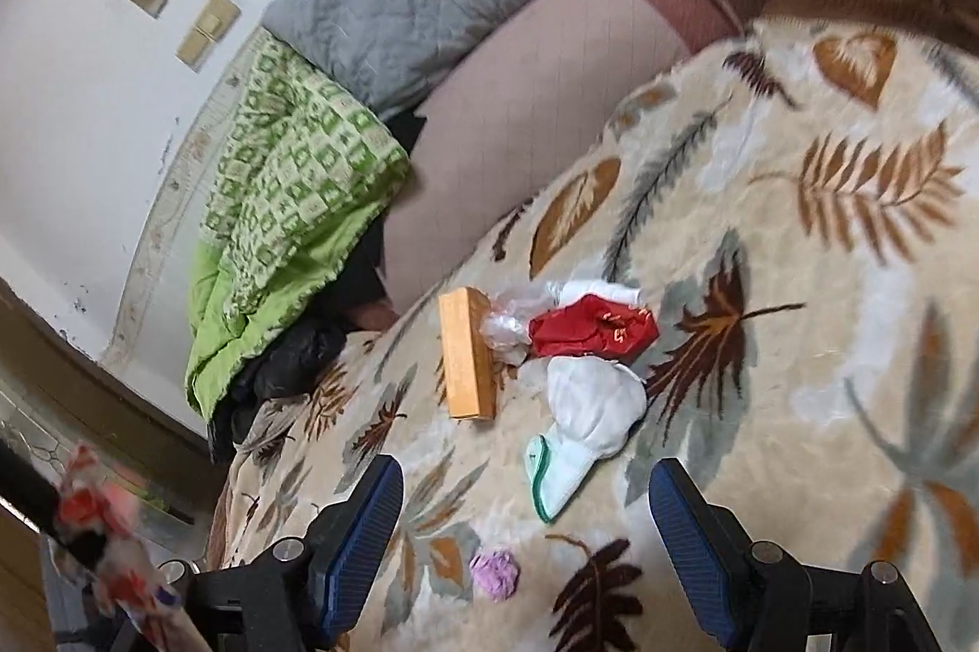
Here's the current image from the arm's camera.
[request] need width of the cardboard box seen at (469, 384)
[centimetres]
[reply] roughly 3.7 centimetres
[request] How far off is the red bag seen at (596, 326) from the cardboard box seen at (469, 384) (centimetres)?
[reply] roughly 10.3 centimetres
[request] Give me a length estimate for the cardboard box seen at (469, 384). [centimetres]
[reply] roughly 10.2 centimetres
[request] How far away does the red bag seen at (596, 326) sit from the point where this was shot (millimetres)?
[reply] roughly 300 millimetres
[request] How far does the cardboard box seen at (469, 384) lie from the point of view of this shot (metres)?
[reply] roughly 0.326 metres
